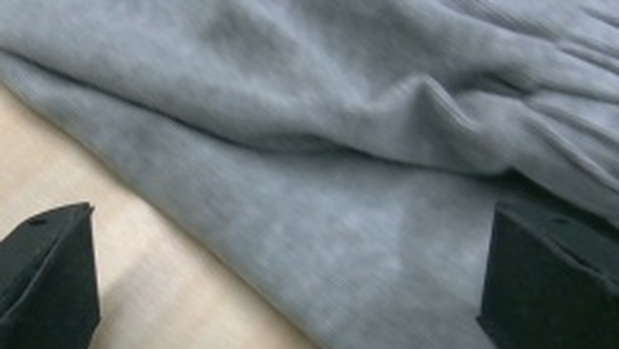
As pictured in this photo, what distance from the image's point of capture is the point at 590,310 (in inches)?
2.91

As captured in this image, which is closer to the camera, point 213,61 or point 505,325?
point 505,325

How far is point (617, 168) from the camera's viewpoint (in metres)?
0.109

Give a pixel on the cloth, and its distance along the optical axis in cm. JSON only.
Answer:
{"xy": [320, 56], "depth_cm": 12.0}

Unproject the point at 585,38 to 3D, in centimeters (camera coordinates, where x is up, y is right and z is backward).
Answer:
(2.8, 5.7, -12.1)

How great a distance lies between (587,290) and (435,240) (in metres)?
0.043

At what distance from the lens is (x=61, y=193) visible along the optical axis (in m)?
0.115

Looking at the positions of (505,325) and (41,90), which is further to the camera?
(41,90)

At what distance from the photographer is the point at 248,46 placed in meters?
0.121

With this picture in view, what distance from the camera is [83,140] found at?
0.121 meters

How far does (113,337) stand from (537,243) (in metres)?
0.077

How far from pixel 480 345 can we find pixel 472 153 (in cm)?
3.9

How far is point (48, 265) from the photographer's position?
0.070 m

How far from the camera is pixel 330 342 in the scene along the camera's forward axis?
109 mm

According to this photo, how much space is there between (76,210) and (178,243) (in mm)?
34

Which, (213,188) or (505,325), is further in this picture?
(213,188)

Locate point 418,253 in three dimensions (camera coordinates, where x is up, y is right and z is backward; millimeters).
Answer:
(-17, 22, -117)

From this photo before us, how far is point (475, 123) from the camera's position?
112 mm
